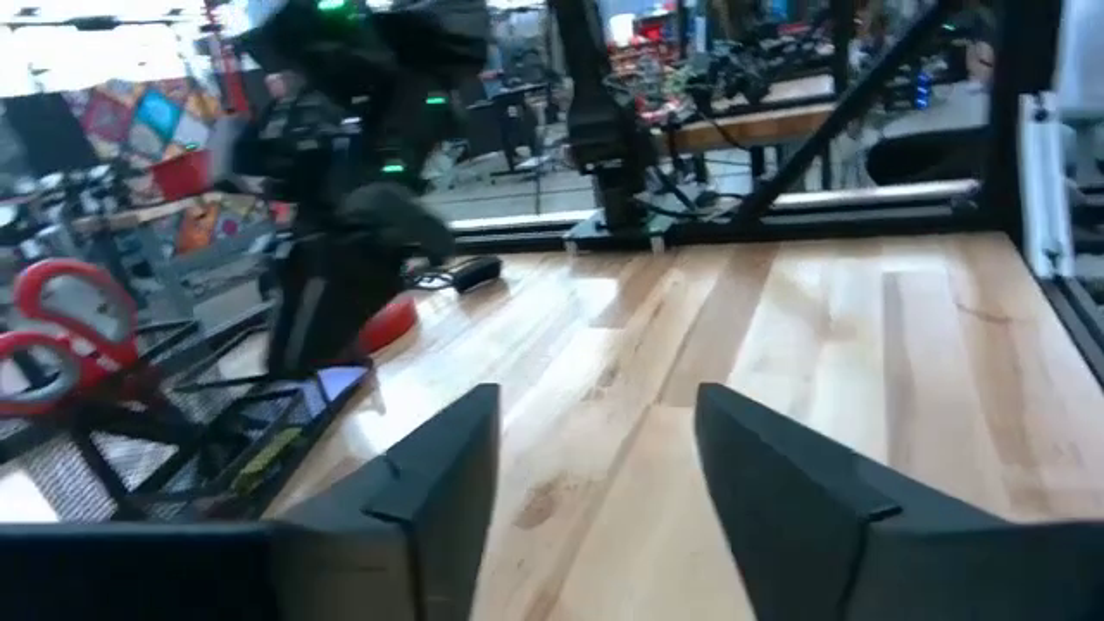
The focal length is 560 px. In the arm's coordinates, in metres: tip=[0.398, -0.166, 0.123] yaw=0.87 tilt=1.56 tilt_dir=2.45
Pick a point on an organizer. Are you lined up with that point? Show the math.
Organizer: at (164, 439)
Going straight down, the gripper lands: below the image
Offset right in the image ≈ -0.270 m
Offset up in the image ≈ 0.191 m
Image right, in the arm's axes = (cos(yaw), sin(yaw)) = (cos(0.87), sin(0.87)) = (0.645, 0.764)
Image up, in the arm's axes = (-sin(yaw), cos(yaw)) = (-0.764, 0.645)
Move = offset right × image right + offset up × image up = -0.270 × (0.645, 0.764) + 0.191 × (-0.764, 0.645) = (-0.320, -0.083) m
New position = tip + move = (0.398, -0.166) + (-0.320, -0.083) = (0.078, -0.249) m
Distance to move = √((-0.320)² + (-0.083)²) = 0.331 m
Lined up (within 0.02 m)? 0.331 ≥ 0.02, so no
